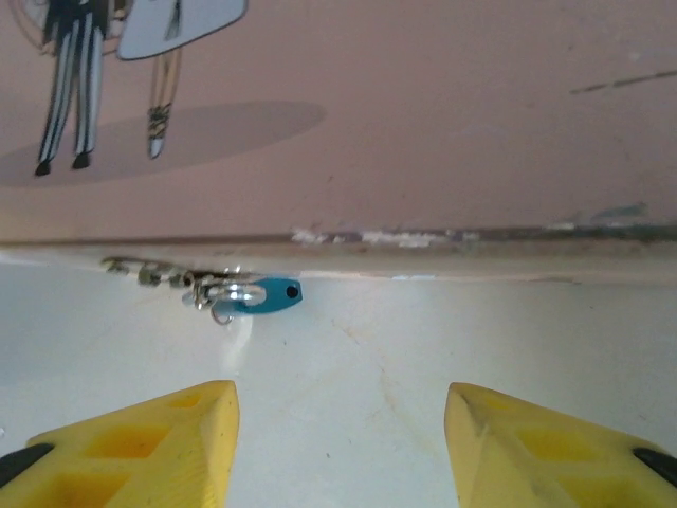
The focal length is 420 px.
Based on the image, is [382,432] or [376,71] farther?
[382,432]

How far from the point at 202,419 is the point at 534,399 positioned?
3.74 inches

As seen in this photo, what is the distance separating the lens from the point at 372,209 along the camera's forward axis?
0.193 feet

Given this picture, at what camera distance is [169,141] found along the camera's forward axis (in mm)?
79

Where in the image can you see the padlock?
[264,295]

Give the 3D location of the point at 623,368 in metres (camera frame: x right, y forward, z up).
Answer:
(0.077, 0.111, -0.031)

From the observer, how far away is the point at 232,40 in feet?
0.25

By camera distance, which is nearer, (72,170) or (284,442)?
(72,170)

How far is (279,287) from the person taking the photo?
0.439 feet

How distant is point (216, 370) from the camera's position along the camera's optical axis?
0.17 meters

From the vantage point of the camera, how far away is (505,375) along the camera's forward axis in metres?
0.12

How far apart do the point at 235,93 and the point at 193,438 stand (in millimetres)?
59

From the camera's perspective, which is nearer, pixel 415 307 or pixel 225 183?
pixel 225 183

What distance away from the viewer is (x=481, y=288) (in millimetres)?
130

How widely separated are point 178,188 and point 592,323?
11.3 centimetres

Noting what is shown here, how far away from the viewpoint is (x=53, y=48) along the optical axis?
102 mm

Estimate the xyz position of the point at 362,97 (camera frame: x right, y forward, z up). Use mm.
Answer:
(4, 62, 23)

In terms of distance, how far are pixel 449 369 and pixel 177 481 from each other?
0.301ft
